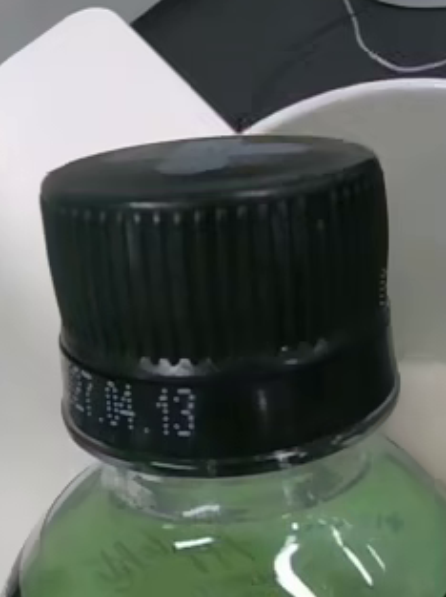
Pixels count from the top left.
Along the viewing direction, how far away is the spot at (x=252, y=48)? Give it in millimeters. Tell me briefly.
Around 1765 millimetres.
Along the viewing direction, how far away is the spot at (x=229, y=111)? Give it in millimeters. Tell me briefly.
Around 1686 millimetres.
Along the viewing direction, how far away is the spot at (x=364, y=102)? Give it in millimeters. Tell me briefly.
Around 332 millimetres.
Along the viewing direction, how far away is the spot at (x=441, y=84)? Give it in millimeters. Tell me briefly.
Around 323 millimetres.
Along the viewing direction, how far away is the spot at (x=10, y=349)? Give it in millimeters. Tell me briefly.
Around 614 millimetres.
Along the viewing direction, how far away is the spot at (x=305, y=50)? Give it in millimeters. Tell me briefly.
Around 1719 millimetres.
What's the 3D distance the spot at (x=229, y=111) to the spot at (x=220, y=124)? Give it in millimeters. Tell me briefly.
It's about 1050 millimetres.
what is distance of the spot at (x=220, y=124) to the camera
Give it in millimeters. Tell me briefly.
666 millimetres.
